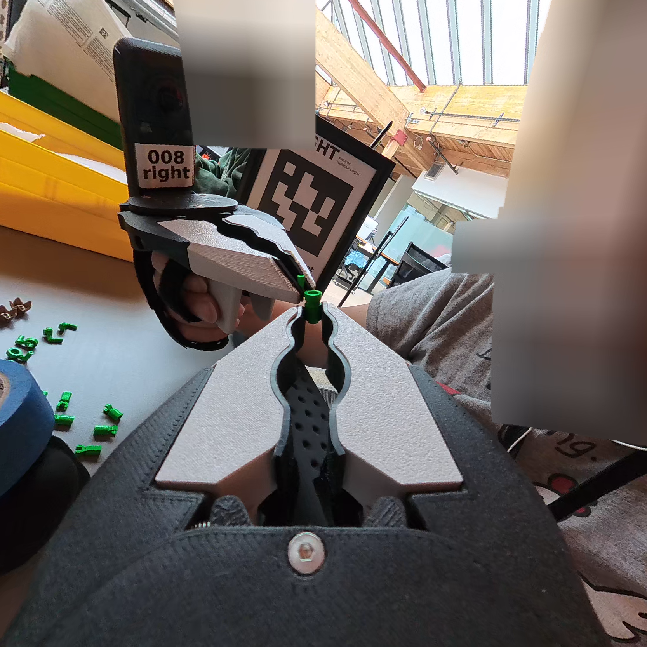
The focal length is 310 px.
### Which is farther away in this picture, point <298, 224> or point <207, 555>?
point <298, 224>

### What is the distance between point <4, 236> and point <238, 198>, measured point to point? Answer in meters. No need to be exact.
around 0.37 metres

### Point <23, 252> — depth? Answer in meters. No need to be exact.
around 0.33 metres

### is point <4, 236> behind point <201, 404> depth-wise
Reply YES or NO.
YES

### how about point <238, 198>, is it farther than 1 metre from the camera
Reply YES or NO.
NO

### Using depth, how far is point <23, 252> from point <207, 555>? Answer in meters. No need to be exact.
around 0.43 metres

